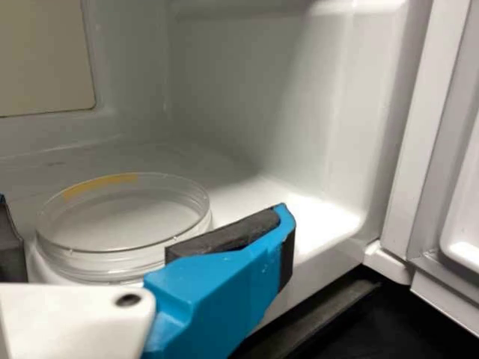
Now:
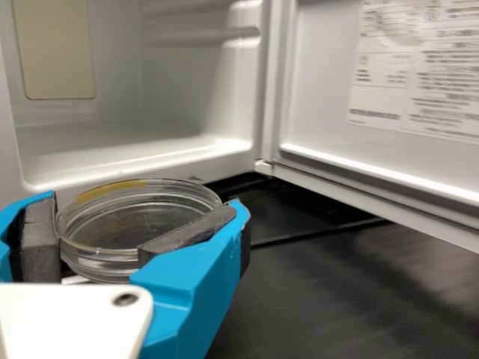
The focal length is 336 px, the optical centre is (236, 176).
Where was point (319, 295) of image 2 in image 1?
out of view
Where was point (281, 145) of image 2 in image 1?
[447, 245]
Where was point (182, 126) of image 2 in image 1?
[229, 153]
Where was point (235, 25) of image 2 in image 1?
out of view
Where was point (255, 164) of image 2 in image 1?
[366, 252]
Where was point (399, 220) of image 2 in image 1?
out of view
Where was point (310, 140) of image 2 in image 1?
out of view
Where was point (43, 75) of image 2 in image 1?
[6, 80]
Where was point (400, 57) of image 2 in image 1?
out of view
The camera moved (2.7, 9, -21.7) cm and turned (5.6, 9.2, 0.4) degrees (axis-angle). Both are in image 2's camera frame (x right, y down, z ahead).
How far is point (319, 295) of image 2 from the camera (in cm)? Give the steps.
Same point in image 1: out of view, so can't triangulate
Depth by eye ≈ 25.7 cm
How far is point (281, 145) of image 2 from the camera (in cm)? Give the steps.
Same point in image 1: (447, 245)
Lens distortion: small
Without the rotation = (447, 245) rotated by (-5.6, -9.2, -0.4) degrees = (383, 272)
Parallax in y = 272 - 145 = 127 px
Pixels from centre = 272 - 176 = 96 px
Depth = (focal length × move down - pixels from centre × move ahead) / parallax = (336 × 9 - 96 × (-21.7)) / 127 = (3024 - (-2083.2)) / 127 = 5107.2 / 127 = 40.2 cm
